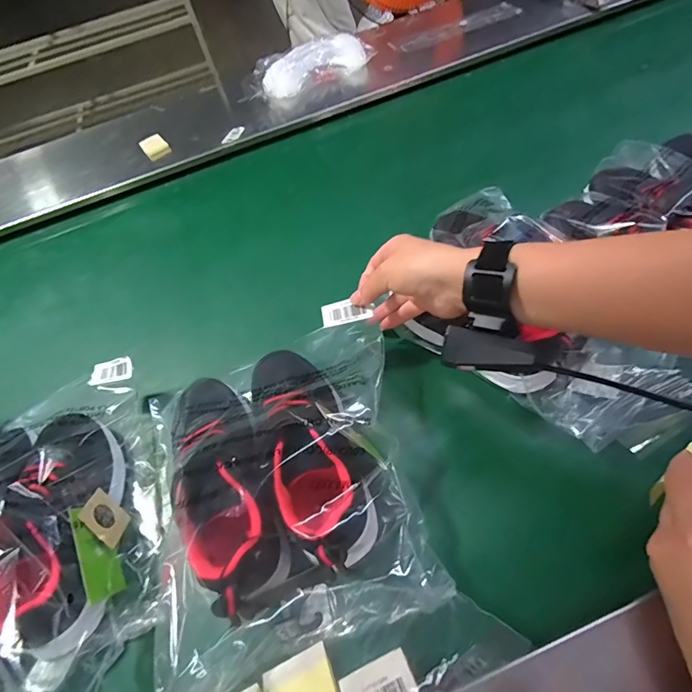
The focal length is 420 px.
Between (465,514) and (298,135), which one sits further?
(298,135)

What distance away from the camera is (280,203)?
608 millimetres

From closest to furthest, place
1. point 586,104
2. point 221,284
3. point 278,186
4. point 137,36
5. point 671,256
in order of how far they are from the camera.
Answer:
1. point 671,256
2. point 221,284
3. point 278,186
4. point 586,104
5. point 137,36

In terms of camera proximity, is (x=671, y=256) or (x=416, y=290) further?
(x=416, y=290)

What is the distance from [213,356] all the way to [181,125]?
0.511 metres

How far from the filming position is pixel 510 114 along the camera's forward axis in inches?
25.50

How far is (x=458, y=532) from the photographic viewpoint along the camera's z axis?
361 mm

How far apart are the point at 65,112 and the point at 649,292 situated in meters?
2.207

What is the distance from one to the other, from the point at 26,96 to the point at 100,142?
5.818 feet

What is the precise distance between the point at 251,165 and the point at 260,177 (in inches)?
2.05

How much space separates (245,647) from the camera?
31.9 centimetres

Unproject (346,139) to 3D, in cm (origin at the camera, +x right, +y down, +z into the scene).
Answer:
(0.2, -34.7, 70.2)

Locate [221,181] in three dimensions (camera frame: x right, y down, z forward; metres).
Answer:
(-0.200, -0.264, 0.669)

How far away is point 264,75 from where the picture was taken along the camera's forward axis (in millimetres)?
776

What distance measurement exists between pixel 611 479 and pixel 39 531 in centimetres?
48.2

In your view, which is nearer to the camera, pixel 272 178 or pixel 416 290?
pixel 416 290

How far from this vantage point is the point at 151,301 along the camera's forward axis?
0.558m

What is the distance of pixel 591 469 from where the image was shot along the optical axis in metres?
0.372

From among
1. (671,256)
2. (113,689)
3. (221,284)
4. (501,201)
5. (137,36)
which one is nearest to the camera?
(671,256)

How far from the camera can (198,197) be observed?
2.159 feet

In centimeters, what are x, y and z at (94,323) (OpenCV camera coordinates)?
(-33.4, -3.0, 55.2)

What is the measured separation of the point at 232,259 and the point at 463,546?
1.476 ft

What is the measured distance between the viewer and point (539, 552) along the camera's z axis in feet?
1.145
